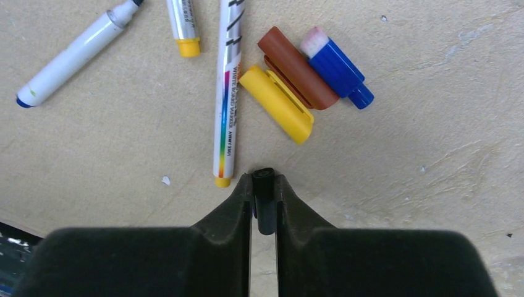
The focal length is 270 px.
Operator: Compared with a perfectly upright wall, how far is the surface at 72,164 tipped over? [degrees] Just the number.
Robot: 90
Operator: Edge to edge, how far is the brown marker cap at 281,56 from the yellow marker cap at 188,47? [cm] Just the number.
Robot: 2.6
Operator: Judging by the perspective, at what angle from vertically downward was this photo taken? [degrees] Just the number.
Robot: 27
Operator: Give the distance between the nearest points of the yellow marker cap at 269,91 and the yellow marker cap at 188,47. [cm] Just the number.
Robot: 2.1
